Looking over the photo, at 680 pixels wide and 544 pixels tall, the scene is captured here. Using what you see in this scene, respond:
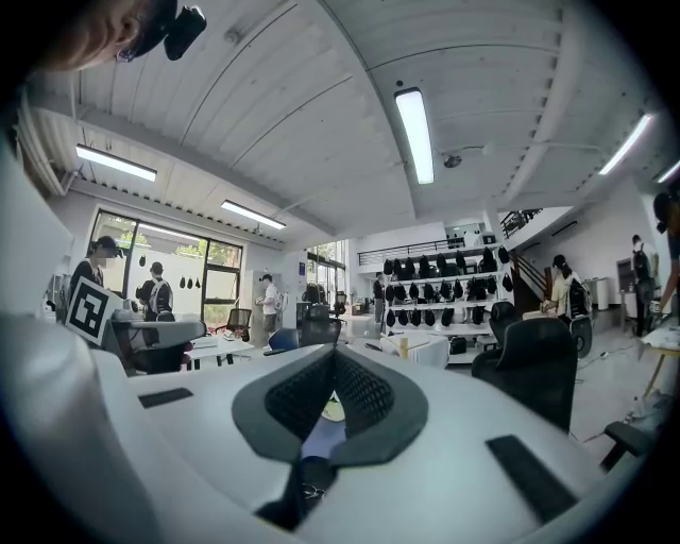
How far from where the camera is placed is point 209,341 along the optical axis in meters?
1.207

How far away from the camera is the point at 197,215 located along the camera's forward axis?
2763mm

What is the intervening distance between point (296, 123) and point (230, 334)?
232.8cm

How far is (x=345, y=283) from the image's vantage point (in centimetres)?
690.7

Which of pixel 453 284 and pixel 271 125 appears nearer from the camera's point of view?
pixel 271 125

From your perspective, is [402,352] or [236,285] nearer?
[402,352]

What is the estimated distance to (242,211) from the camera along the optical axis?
2.244 m

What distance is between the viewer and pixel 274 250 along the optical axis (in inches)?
184.90

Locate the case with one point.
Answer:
(313,472)

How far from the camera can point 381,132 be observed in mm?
1241

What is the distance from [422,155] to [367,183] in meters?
1.067

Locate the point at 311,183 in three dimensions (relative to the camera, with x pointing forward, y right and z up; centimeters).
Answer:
(224.0, -39.2, 128.1)

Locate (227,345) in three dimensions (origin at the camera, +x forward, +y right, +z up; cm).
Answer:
(131.0, -108.1, -76.4)

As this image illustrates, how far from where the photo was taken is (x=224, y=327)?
2816 mm

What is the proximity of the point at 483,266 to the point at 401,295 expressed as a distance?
1415mm

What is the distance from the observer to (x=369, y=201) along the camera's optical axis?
2.744 metres

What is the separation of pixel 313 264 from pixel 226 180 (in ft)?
13.911
